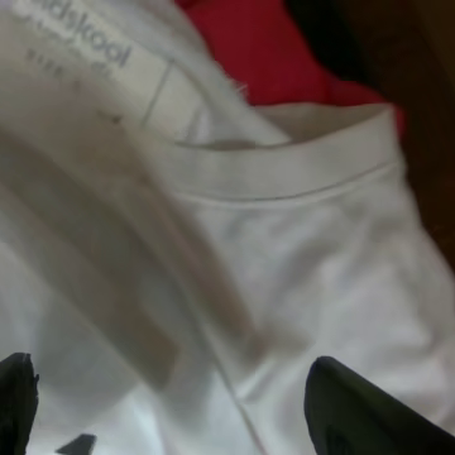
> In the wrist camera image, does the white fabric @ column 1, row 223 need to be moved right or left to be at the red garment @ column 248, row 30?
Right
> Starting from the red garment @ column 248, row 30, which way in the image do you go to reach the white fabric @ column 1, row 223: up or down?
Down
